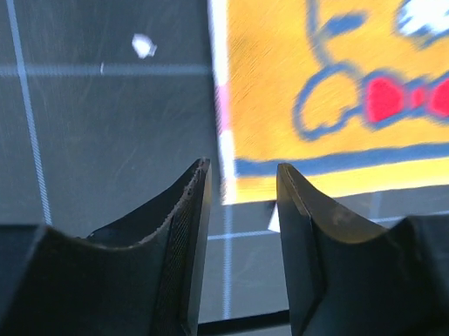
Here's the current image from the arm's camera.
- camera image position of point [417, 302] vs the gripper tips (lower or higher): lower
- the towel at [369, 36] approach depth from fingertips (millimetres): 82
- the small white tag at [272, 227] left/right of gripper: right
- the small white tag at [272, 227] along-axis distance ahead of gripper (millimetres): 13
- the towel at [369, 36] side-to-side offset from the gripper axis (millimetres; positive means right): 71
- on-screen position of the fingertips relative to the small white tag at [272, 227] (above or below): above
